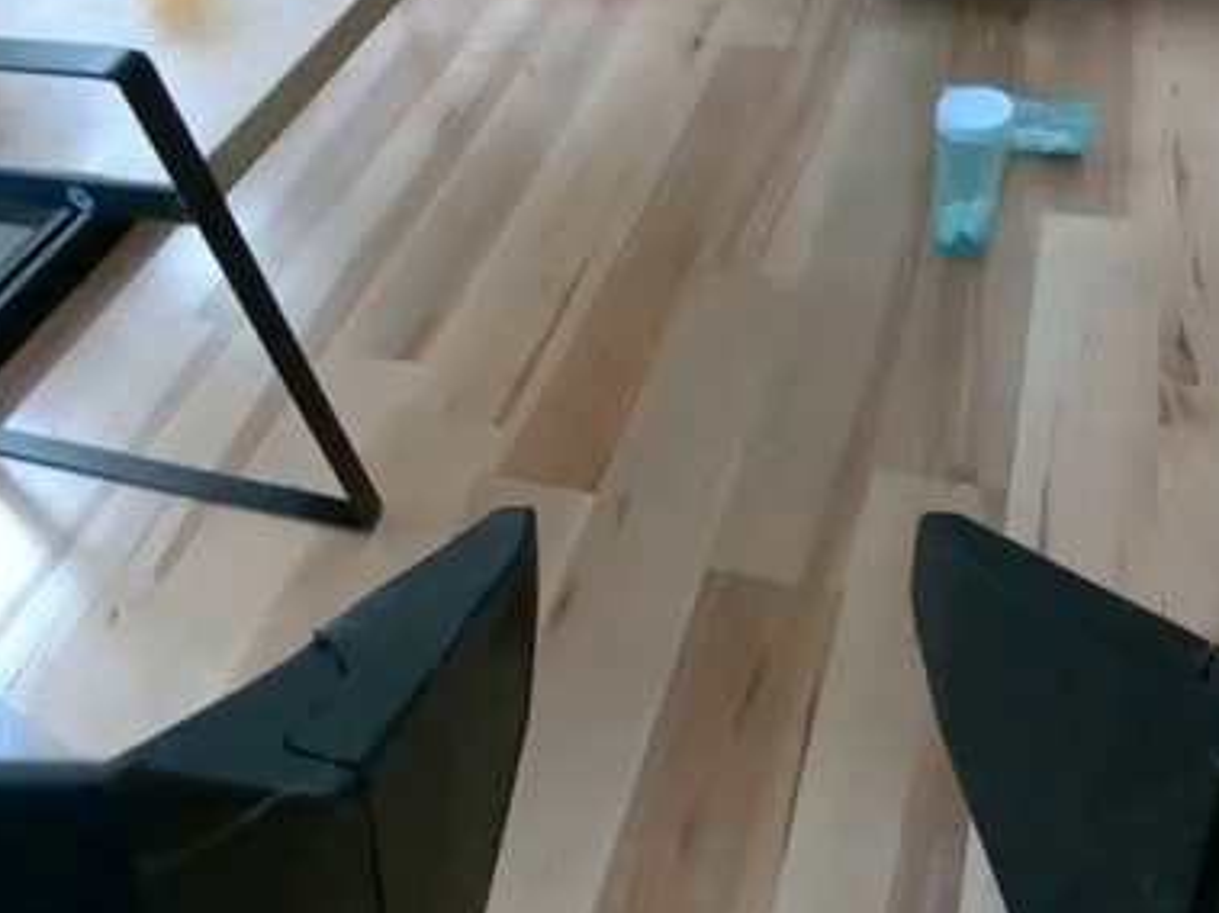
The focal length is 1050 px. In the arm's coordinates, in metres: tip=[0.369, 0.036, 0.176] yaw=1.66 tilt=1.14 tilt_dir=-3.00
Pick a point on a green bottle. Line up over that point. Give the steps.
Green bottle: pixel (972, 155)
Going straight down, the gripper lands: below the picture
Gap right in the picture ≈ 0.092 m
Gap up in the picture ≈ 0.263 m
Picture right, in the arm's axes = (cos(yaw), sin(yaw)) = (cos(1.66), sin(1.66)) = (-0.089, 0.996)
Picture up, in the arm's axes = (-sin(yaw), cos(yaw)) = (-0.996, -0.089)
Move = gap right × picture right + gap up × picture up = 0.092 × (-0.089, 0.996) + 0.263 × (-0.996, -0.089) = (-0.270, 0.068) m
Goal = tip + move = (0.369, 0.036) + (-0.270, 0.068) = (0.099, 0.104) m
Length of the move = √((-0.270)² + 0.068²) = 0.278 m
Lined up already (within 0.02 m)? 0.278 ≥ 0.02, so no
